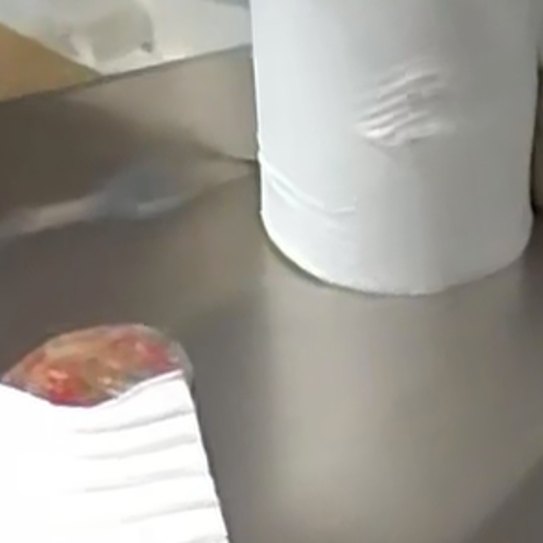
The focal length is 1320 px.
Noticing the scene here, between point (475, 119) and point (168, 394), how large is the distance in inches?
10.83

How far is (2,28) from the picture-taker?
2.215 m

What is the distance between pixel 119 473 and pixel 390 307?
317 millimetres

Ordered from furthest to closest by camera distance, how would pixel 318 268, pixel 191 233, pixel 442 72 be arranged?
pixel 191 233 → pixel 318 268 → pixel 442 72

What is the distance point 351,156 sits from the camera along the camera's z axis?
0.744 meters

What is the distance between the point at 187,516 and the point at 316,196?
324 mm

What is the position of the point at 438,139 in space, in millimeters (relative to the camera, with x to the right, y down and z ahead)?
(94, -74, 733)

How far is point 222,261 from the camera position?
88.4 centimetres

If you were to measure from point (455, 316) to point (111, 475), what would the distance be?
0.337 metres

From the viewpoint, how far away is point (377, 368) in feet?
2.702

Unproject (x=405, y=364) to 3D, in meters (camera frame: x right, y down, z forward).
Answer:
(0.084, 0.058, 0.822)

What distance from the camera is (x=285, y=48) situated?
74.1 cm

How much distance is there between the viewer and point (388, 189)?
75.6 centimetres

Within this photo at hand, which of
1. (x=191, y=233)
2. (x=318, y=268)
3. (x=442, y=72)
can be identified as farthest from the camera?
(x=191, y=233)

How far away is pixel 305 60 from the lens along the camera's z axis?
2.390ft

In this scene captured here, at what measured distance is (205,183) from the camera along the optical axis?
87.4 cm

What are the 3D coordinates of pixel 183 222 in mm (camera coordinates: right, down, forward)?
(-58, -33, 878)

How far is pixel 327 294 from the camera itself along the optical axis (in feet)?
2.614

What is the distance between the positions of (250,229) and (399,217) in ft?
0.406

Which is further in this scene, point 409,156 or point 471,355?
point 471,355

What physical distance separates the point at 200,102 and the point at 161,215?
0.260ft

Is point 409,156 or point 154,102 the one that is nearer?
point 409,156

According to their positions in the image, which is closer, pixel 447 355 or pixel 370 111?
pixel 370 111
